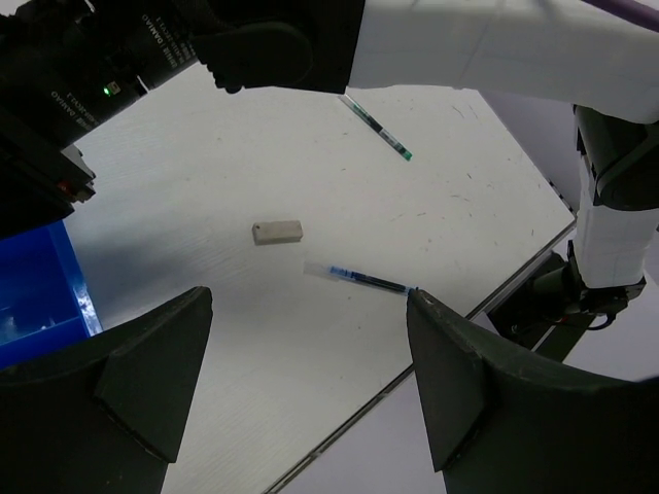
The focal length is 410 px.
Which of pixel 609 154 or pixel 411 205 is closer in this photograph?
pixel 609 154

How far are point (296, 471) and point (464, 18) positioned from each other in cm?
37.1

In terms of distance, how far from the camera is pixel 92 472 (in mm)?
77

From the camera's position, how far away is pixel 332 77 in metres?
0.206

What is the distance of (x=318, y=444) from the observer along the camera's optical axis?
0.386 metres

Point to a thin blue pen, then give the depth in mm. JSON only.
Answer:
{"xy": [360, 278], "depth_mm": 474}

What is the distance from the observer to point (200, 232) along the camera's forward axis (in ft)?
1.383

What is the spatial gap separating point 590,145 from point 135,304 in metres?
0.392

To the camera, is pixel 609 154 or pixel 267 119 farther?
pixel 267 119

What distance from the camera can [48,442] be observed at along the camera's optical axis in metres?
0.064

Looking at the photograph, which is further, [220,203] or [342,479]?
[220,203]

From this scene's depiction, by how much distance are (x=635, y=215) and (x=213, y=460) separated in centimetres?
41.1

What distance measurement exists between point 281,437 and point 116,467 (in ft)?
1.043

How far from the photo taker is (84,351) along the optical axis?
8.6 centimetres

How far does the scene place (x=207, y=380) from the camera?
369 millimetres

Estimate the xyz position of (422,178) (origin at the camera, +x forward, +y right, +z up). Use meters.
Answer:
(0.589, 0.147, 0.106)

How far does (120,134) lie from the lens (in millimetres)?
428

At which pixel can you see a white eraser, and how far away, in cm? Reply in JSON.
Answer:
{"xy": [278, 232], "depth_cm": 44.7}

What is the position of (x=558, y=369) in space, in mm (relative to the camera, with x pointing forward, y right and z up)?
(76, 45, -22)
